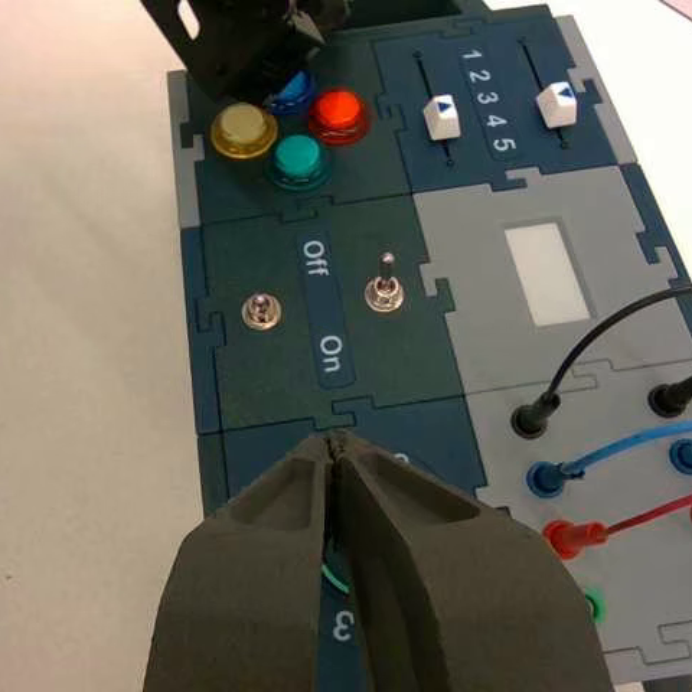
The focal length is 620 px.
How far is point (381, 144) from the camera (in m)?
0.300
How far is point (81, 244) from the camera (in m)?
0.392
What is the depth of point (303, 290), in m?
0.272
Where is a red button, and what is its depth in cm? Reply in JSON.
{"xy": [336, 114], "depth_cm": 29.7}
